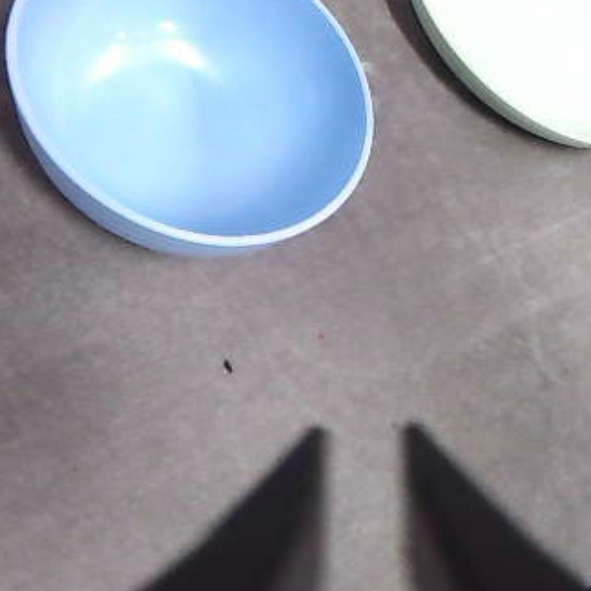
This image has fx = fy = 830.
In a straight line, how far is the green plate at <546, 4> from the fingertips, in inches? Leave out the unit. 17
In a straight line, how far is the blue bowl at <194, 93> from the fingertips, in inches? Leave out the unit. 10
